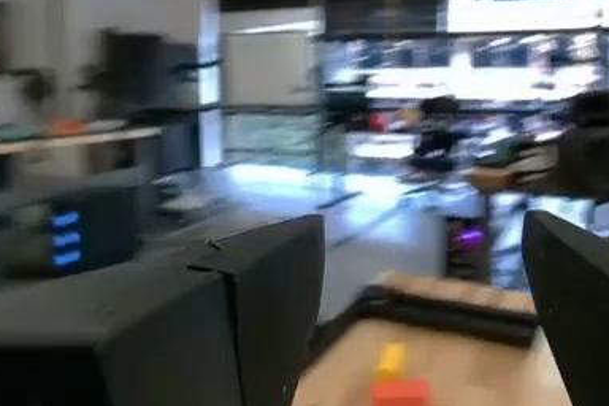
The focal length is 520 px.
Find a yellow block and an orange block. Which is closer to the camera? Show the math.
Yellow block: pixel (392, 356), depth ≈ 61.3 cm
Orange block: pixel (398, 395), depth ≈ 53.0 cm
Compare the depths: 53.0 < 61.3
Closer: orange block
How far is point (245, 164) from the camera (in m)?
5.497
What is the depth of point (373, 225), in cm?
403.1
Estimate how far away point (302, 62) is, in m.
5.192
